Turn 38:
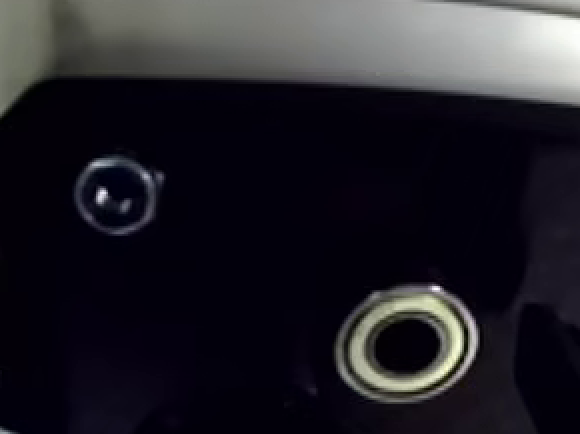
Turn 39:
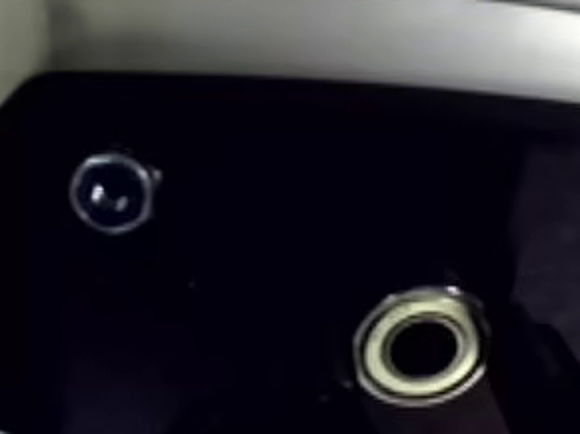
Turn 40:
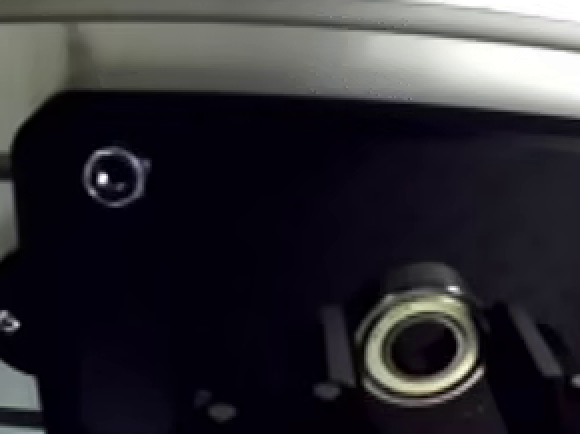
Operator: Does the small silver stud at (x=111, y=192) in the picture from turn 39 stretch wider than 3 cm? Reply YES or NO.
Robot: NO
